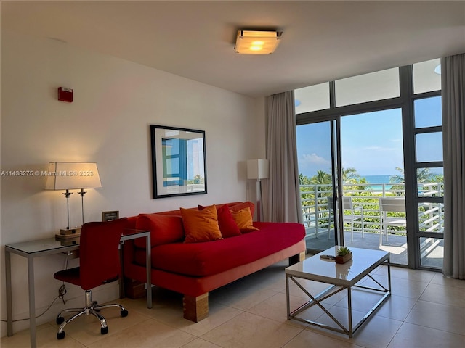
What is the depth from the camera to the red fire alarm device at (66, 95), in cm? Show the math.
Edges: (65, 87), (65, 102)
True size across the line of sight ≈ 14.1 cm
Size in pixels = 102 − 87 = 15 px
Focal length ≈ 300 px
Depth = focal length × true size ÷ size in pixels = 300 × 14.1 ÷ 15 = 282.0 cm
